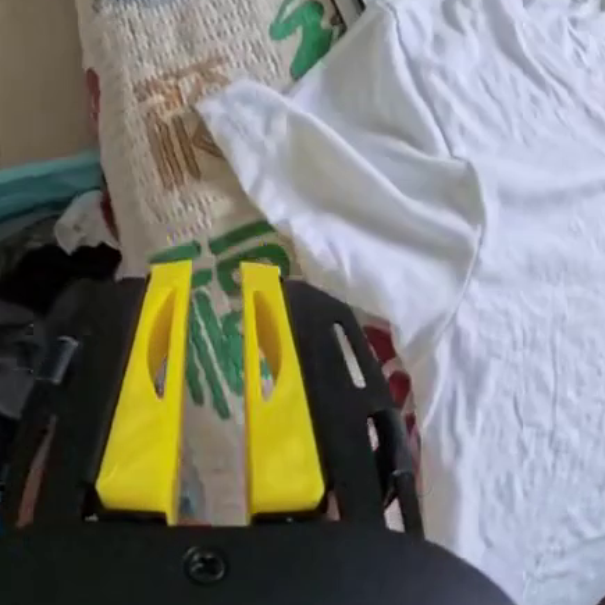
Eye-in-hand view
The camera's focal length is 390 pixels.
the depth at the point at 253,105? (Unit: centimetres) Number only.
22.4
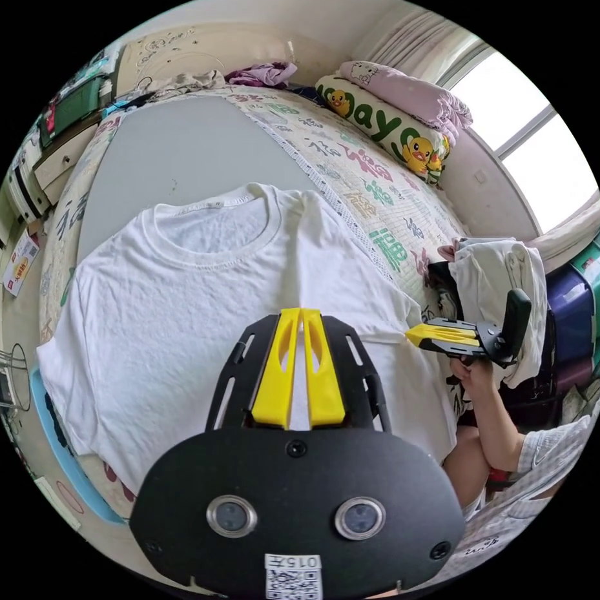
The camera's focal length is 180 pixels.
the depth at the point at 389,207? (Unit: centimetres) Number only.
45.2
